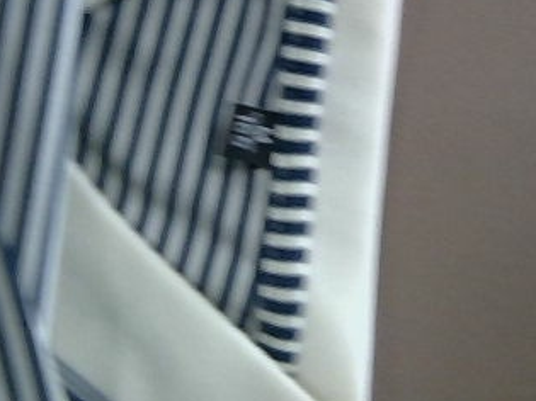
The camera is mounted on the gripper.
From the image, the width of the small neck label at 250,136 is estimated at 1.1 cm.
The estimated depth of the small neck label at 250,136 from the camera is 19.6 cm.
